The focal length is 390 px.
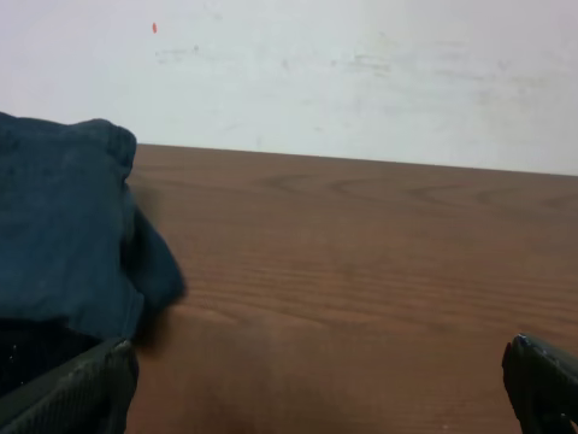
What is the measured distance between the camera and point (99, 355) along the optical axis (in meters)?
0.084

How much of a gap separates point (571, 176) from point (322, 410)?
1.935 ft

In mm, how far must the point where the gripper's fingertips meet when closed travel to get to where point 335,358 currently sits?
212

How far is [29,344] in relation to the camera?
0.244m

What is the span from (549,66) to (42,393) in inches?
25.75

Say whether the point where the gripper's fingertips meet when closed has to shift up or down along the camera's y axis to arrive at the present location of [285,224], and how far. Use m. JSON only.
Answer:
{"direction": "up", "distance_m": 0.025}

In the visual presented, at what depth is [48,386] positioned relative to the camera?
7.1 cm

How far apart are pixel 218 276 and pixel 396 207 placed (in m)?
0.242

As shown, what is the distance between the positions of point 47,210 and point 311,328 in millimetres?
202

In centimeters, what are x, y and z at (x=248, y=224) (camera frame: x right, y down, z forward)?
(-4.3, 0.9, 43.8)

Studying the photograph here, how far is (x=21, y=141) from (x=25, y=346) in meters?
0.147

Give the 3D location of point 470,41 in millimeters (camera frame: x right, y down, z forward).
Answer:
(246, -238, 509)

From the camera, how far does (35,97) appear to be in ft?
1.920

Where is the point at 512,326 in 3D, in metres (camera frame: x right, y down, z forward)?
(0.194, 0.095, 0.323)

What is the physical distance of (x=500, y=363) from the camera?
291mm

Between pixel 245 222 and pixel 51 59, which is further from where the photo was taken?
pixel 51 59

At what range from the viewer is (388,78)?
540 mm

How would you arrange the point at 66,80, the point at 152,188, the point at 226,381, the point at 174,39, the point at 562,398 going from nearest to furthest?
the point at 562,398
the point at 226,381
the point at 152,188
the point at 174,39
the point at 66,80

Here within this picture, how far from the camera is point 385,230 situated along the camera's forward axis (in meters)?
0.441

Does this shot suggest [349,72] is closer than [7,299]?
No

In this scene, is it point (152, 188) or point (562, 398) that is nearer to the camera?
point (562, 398)

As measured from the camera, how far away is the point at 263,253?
39.7 centimetres

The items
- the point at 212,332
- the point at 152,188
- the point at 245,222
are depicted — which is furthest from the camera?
the point at 152,188

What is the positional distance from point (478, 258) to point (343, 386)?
224 millimetres

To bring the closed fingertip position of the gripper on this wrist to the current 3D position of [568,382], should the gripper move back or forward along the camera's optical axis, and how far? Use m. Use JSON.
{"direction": "back", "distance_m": 0.027}

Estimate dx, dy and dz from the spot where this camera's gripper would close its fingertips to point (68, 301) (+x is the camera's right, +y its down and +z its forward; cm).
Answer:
(-12.7, 1.3, 12.8)

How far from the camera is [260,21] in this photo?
514 mm
